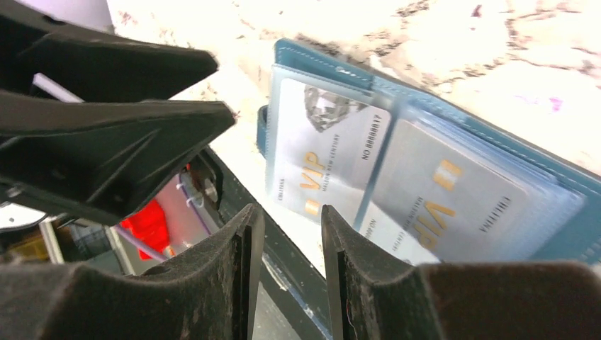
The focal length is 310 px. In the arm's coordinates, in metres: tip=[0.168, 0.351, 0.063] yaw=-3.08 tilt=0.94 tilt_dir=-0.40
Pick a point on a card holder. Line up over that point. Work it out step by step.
Card holder: at (570, 242)
Where the gripper would land: (339, 187)
Offset right in the picture ≈ 0.094 m
Offset up in the picture ≈ 0.018 m (measured in the arm's xy plane; from this camera angle, the point appears below the landing spot)
Picture right, in the arm's axes = (cos(yaw), sin(yaw)) = (cos(-3.08), sin(-3.08)) = (-0.998, -0.062)
Picture up, in the arm's axes = (-sin(yaw), cos(yaw)) = (0.062, -0.998)
Move = offset right * picture right + offset up * picture up = 0.094 * (-0.998, -0.062) + 0.018 * (0.062, -0.998) = (-0.093, -0.024) m
Goal = tip + move = (0.168, 0.351) + (-0.093, -0.024) = (0.075, 0.327) m
Distance to move = sqrt((-0.093)^2 + (-0.024)^2) = 0.096 m
Lined up already (within 0.02 m)? 0.096 >= 0.02, so no
